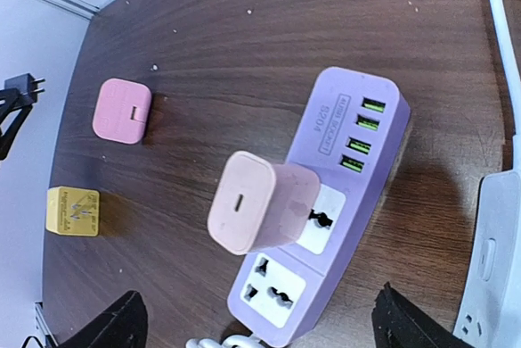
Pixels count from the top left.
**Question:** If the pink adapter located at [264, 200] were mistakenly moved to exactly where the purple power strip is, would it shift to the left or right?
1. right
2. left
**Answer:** 1

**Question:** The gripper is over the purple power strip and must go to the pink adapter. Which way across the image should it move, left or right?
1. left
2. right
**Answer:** 1

